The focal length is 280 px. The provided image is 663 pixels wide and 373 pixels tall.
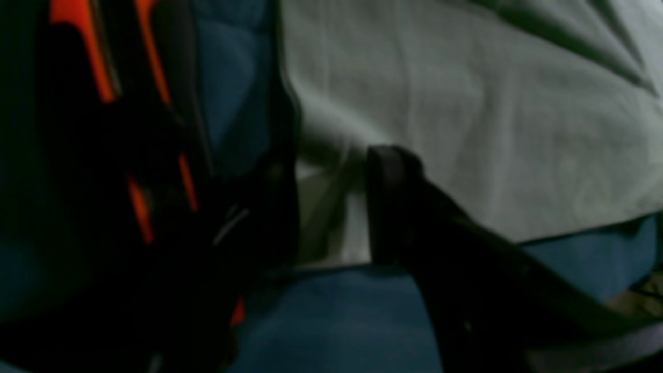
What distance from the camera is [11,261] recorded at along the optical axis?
7.9 centimetres

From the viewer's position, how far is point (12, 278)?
0.261 feet

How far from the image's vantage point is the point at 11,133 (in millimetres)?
78
